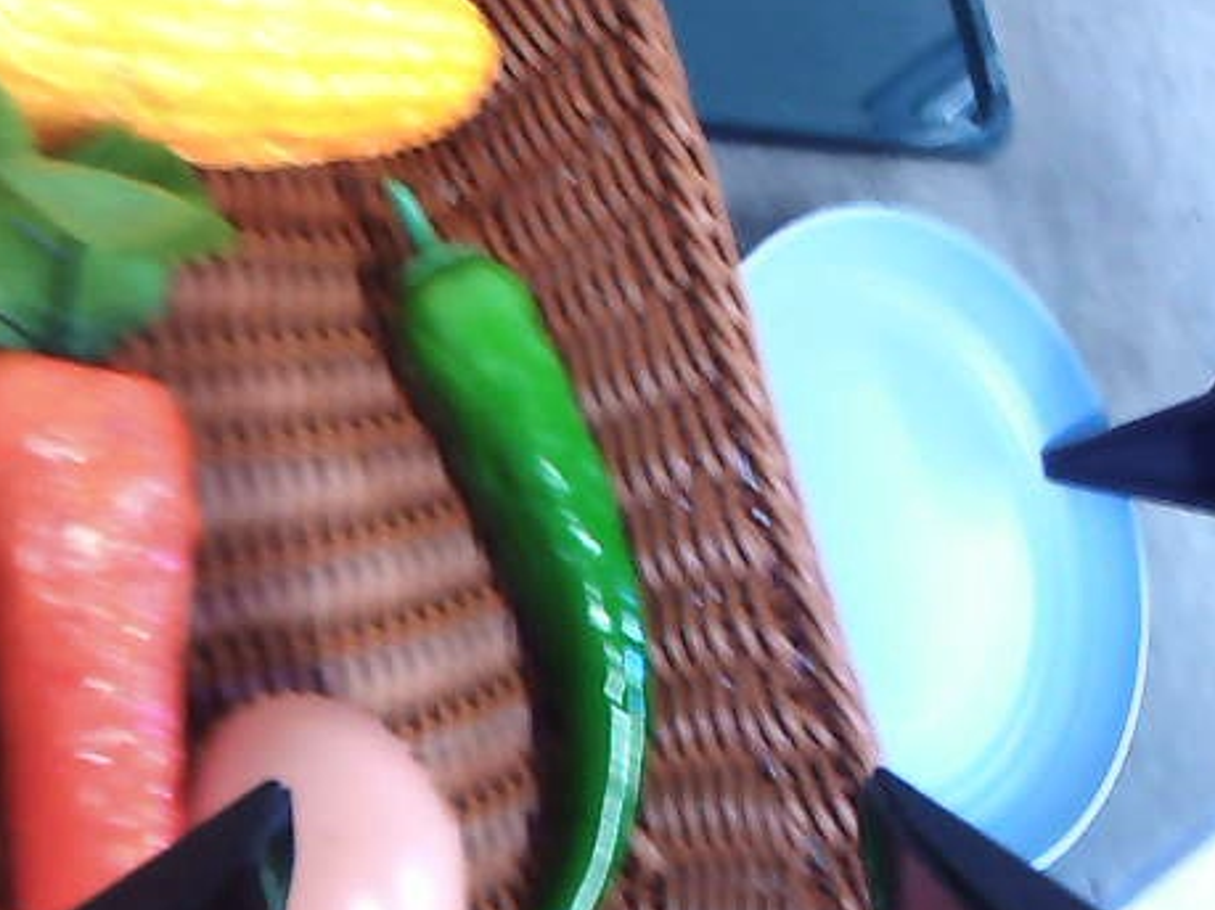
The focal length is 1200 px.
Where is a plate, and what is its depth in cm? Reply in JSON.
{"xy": [922, 374], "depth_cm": 40.8}
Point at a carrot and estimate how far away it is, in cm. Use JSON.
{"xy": [51, 458], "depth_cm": 18.9}
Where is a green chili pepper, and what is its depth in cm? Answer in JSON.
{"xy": [483, 361], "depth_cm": 25.3}
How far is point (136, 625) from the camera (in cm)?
19.8
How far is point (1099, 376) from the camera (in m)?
0.498
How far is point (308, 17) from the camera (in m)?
0.227
